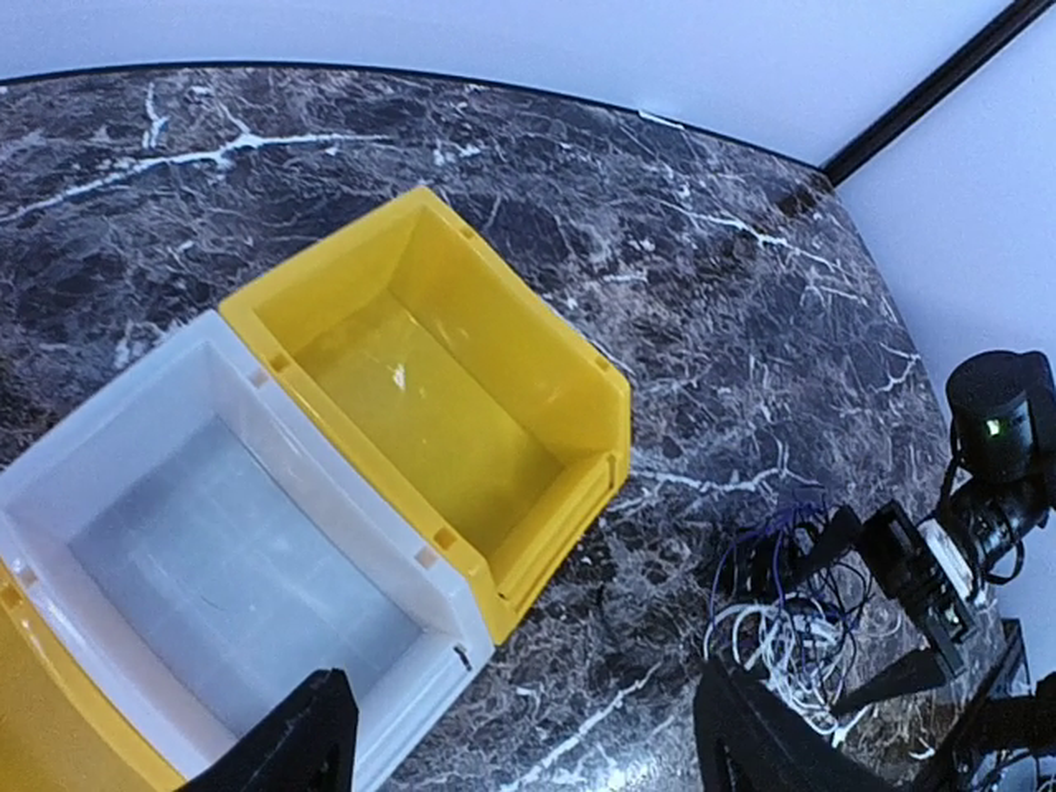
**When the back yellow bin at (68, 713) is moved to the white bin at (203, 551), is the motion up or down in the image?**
Up

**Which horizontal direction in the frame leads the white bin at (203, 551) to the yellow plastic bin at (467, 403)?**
Right

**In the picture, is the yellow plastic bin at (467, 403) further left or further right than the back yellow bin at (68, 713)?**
Right

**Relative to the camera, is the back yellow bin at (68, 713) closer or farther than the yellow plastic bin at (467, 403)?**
Closer

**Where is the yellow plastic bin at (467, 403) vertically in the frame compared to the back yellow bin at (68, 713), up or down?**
Up

